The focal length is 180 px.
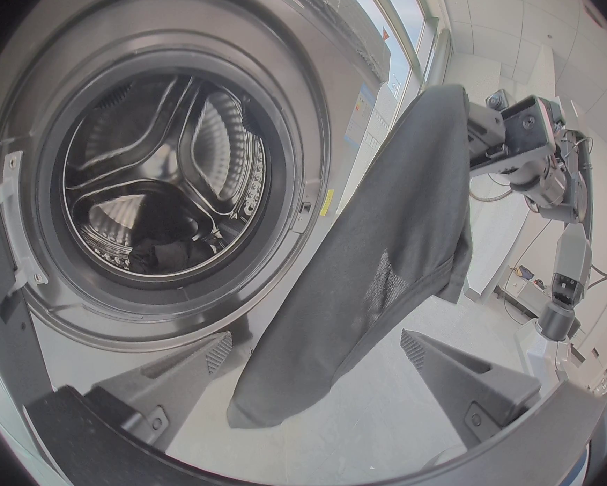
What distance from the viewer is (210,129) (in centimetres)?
38.2

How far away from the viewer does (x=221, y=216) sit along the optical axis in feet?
1.706

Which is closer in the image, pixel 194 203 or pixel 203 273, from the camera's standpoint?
pixel 203 273

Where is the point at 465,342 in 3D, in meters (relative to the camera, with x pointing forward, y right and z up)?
(0.713, 0.909, -0.567)

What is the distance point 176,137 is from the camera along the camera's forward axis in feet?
1.047

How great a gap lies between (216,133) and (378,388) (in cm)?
87.3

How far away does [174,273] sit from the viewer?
0.276 m

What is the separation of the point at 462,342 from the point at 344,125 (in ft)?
3.908

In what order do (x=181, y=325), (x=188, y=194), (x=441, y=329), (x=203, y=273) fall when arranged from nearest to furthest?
1. (x=181, y=325)
2. (x=203, y=273)
3. (x=188, y=194)
4. (x=441, y=329)

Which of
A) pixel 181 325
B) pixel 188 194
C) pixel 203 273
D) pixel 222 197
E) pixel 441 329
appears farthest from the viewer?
pixel 441 329

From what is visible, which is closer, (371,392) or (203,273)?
(203,273)

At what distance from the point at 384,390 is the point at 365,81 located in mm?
786

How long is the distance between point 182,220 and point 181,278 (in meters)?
0.243

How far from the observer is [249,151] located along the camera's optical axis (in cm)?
47.9

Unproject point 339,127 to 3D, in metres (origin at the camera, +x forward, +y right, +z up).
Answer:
(0.259, 0.057, 0.188)

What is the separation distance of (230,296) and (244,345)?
0.581ft

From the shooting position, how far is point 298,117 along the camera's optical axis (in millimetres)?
212

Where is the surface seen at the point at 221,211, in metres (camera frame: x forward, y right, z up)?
(0.518, -0.247, 0.094)

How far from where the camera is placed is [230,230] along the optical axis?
463mm

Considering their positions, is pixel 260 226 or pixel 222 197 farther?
pixel 222 197

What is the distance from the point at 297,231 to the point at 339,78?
0.860 feet

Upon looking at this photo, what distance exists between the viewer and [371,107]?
283 millimetres

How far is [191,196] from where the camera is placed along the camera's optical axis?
16.73 inches
